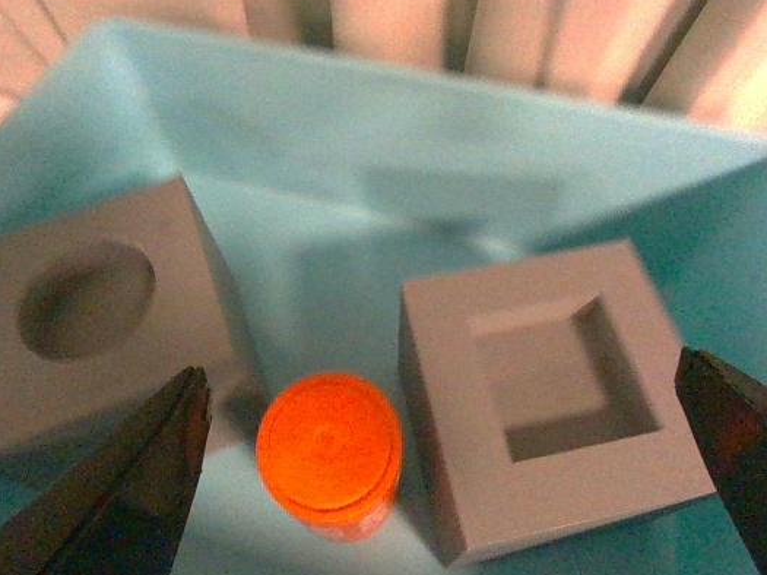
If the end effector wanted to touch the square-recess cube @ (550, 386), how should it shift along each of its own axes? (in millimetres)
52 millimetres to the right / 71 millimetres down / 70 millimetres forward
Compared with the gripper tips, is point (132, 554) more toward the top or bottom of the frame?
bottom
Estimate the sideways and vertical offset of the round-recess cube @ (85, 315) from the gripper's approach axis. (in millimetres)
117 millimetres to the left / 65 millimetres down
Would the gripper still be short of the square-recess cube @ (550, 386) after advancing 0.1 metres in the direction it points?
no
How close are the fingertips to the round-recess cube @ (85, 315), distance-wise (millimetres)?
roughly 167 millimetres
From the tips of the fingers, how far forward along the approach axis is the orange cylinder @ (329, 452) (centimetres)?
roughly 5 centimetres
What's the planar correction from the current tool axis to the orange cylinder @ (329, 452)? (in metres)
0.02 metres to the left / 0.08 metres down
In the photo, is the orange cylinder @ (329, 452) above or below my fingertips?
below
